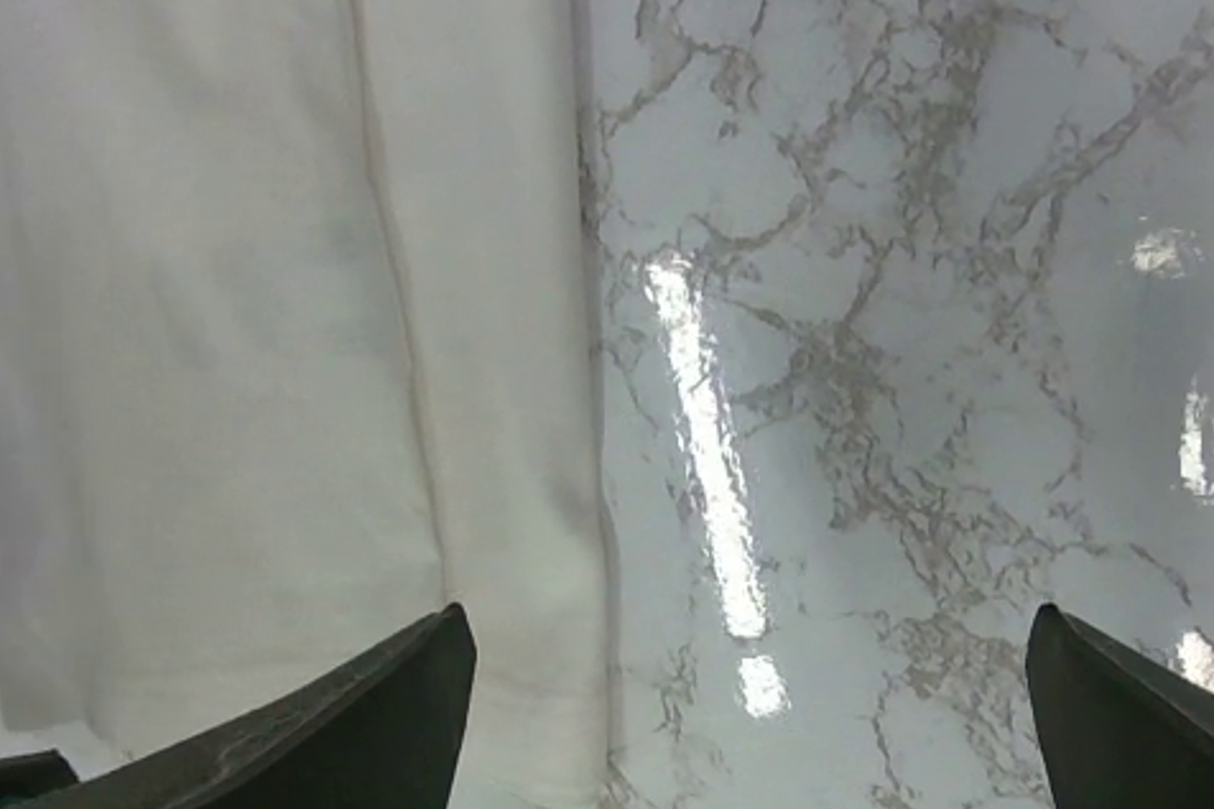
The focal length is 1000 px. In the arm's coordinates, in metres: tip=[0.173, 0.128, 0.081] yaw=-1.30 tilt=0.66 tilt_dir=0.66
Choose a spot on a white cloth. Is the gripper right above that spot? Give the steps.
White cloth: pixel (271, 386)
Spot straight below the gripper: (844, 509)
Gap right in the picture ≈ -0.145 m
Gap up in the picture ≈ 0.021 m
Picture right, in the arm's axes = (cos(yaw), sin(yaw)) = (cos(-1.30), sin(-1.30)) = (0.267, -0.964)
Picture up, in the arm's axes = (-sin(yaw), cos(yaw)) = (0.964, 0.267)
Move = gap right * picture right + gap up * picture up = -0.145 * (0.267, -0.964) + 0.021 * (0.964, 0.267) = (-0.018, 0.145) m
Goal = tip + move = (0.173, 0.128) + (-0.018, 0.145) = (0.155, 0.273) m
Distance to move = sqrt((-0.018)^2 + 0.145^2) = 0.146 m
Lined up (within 0.02 m)? 0.146 >= 0.02, so no
